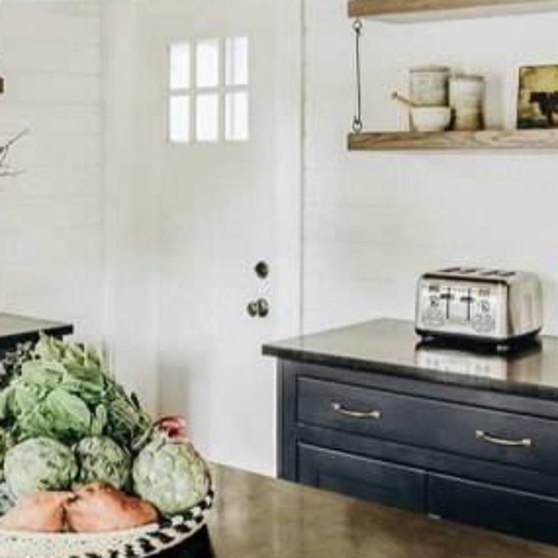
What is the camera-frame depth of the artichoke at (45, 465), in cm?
164.2
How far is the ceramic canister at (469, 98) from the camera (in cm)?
351.2
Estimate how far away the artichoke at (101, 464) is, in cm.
167.9
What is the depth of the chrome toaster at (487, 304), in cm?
325.8
